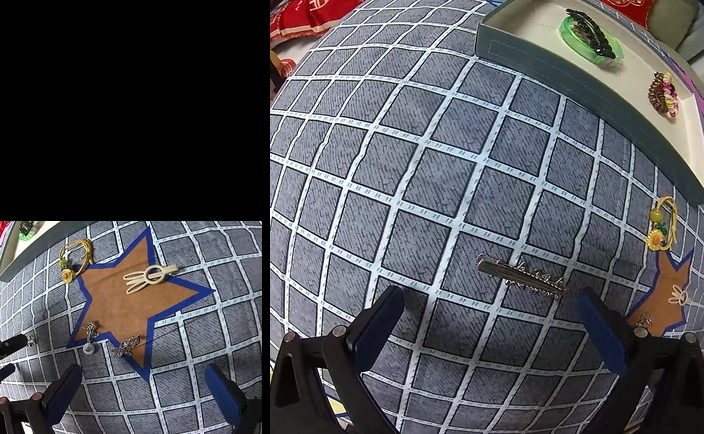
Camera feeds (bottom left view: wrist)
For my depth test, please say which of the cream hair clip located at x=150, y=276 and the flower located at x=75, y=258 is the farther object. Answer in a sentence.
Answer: The flower is farther.
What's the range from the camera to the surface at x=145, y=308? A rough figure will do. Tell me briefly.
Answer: 137 mm, roughly.
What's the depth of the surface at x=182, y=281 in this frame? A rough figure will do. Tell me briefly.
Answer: About 126 mm.
